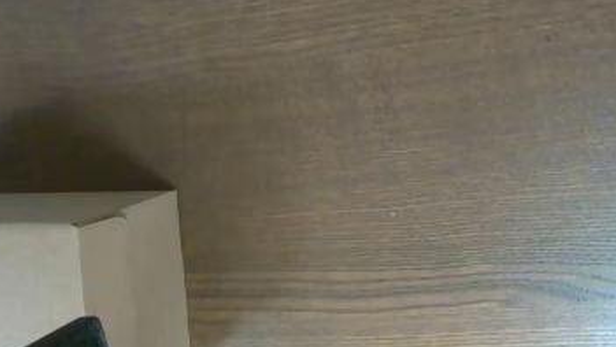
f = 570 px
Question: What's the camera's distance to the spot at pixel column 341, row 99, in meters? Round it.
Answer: ~0.36 m

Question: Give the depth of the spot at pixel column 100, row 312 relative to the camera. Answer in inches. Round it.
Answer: ~13 in

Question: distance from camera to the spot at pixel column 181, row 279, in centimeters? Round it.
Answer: ~41 cm

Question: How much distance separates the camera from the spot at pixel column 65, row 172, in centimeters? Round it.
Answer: ~43 cm

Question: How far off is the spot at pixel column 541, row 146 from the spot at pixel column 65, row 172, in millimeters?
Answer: ~327 mm

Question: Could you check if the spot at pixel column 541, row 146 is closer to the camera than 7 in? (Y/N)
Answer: N

